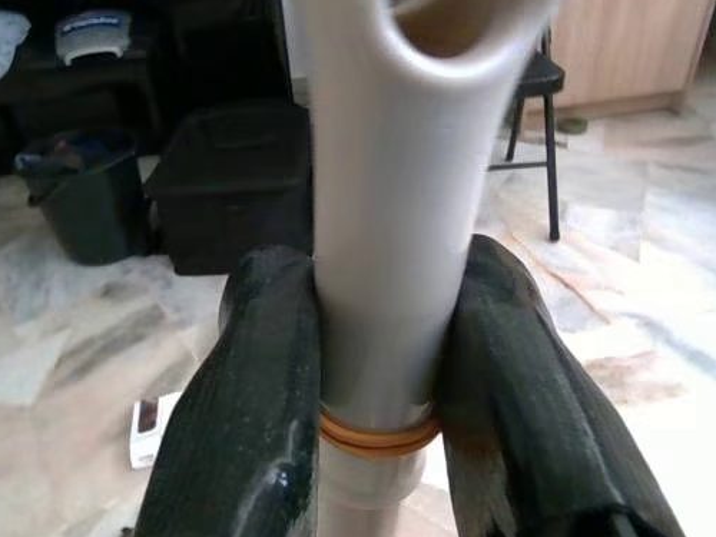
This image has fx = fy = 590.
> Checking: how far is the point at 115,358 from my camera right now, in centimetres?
Estimated at 111.8 cm.
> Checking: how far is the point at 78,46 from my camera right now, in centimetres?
Estimated at 124.1 cm.
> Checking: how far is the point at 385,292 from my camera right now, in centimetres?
Estimated at 7.4 cm.
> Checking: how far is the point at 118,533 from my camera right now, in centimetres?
Estimated at 86.0 cm.
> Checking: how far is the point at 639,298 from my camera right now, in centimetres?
Estimated at 117.4 cm.
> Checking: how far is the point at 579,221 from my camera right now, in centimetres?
Estimated at 138.4 cm.
